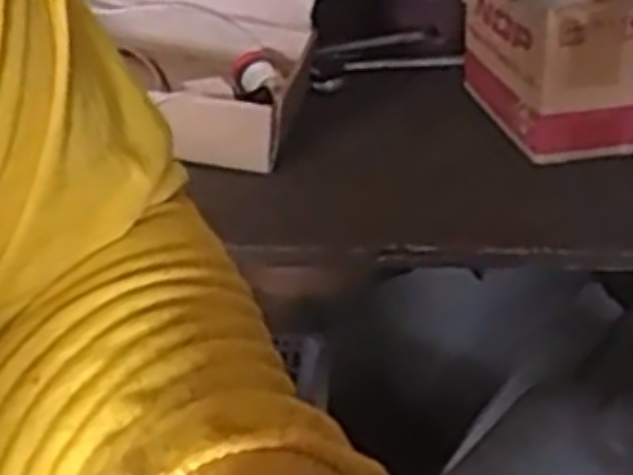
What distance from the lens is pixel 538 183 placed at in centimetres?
101.6

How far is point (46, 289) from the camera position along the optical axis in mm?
291

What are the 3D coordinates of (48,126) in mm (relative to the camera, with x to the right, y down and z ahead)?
(-65, -27, 272)

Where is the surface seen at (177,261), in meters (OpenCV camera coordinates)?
(-0.037, 0.006, 0.300)

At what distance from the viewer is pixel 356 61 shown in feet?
4.104

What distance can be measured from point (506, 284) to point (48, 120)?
118.9cm

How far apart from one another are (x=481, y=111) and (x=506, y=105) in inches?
1.80

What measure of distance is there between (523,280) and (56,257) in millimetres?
1152

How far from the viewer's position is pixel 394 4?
1.273 metres

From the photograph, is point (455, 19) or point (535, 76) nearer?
point (535, 76)

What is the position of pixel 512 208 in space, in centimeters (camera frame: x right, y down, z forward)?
(18.0, -2.7, 102.8)

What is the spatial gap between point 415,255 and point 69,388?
63.7 centimetres

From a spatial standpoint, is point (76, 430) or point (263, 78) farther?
point (263, 78)

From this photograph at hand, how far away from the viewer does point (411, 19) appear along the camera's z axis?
1.251m

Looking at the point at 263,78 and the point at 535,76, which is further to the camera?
the point at 263,78

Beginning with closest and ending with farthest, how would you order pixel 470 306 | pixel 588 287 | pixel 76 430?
pixel 76 430 → pixel 588 287 → pixel 470 306

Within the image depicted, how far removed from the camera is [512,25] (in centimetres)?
100.7

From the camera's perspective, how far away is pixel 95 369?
26.5 centimetres

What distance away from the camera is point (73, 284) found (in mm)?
292

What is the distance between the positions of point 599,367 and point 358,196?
330 millimetres

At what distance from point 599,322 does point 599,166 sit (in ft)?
1.040

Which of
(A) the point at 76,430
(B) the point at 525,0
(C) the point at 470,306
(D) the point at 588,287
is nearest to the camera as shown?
(A) the point at 76,430

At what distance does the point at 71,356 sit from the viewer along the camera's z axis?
272 mm
